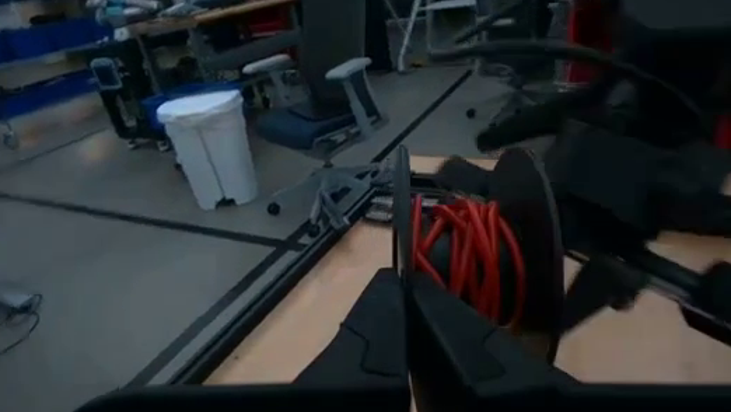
sensor-to-surface at (256, 352) distance ... 0.5 m
depth to the surface at (328, 95) ... 2.2 m
distance from camera to the surface at (18, 87) ... 4.2 m
deeper of the surface at (646, 388) and the surface at (279, 196) ... The surface at (279, 196)
the surface at (256, 352) to the surface at (646, 388) dist ... 0.5 m
the surface at (591, 328) camera range ... 0.4 m
